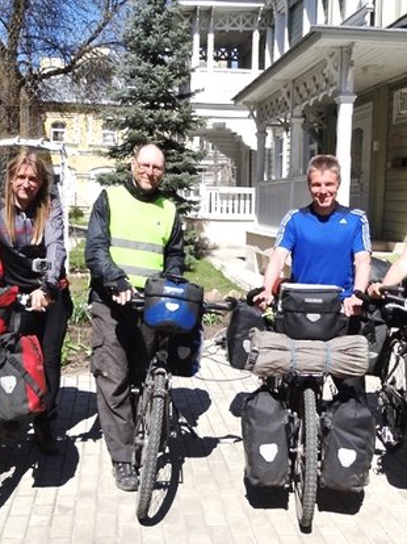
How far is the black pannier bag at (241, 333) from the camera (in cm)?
354.7
